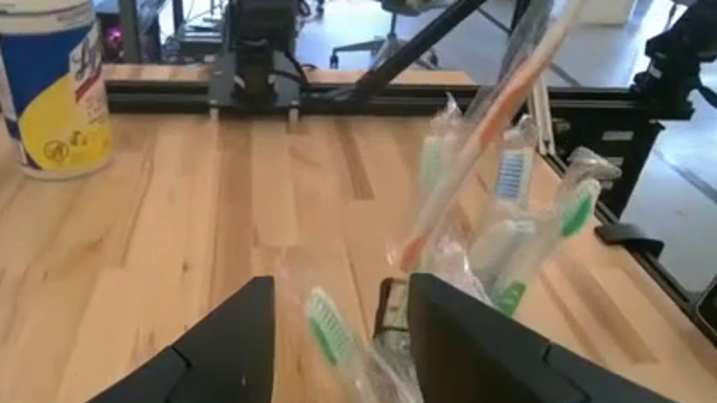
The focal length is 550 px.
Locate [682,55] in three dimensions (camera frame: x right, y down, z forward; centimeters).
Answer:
(44.9, -20.5, 82.0)

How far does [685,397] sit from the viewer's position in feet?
1.378

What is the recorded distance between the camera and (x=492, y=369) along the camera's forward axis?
0.074 m

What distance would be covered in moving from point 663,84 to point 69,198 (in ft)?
2.674

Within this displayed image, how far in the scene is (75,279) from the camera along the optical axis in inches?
17.46

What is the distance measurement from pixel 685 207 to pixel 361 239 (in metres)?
2.320

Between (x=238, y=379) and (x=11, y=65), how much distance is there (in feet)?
1.823

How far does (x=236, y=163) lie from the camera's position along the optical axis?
63.7cm

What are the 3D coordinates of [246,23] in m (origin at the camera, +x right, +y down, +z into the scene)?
(-0.138, -0.219, 0.665)

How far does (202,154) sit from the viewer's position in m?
0.645

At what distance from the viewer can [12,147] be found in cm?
55.3

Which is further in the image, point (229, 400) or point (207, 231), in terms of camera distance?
point (207, 231)

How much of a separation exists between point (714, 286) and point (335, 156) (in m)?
0.390

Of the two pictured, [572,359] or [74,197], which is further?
[74,197]

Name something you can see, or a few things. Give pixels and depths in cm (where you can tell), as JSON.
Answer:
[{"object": "slanted handle", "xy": [509, 103], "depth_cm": 22.8}, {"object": "brushes", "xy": [497, 222]}]

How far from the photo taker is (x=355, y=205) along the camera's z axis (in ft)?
1.920

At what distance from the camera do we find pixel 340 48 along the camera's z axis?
336.5 centimetres

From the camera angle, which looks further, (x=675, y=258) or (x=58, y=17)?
(x=675, y=258)
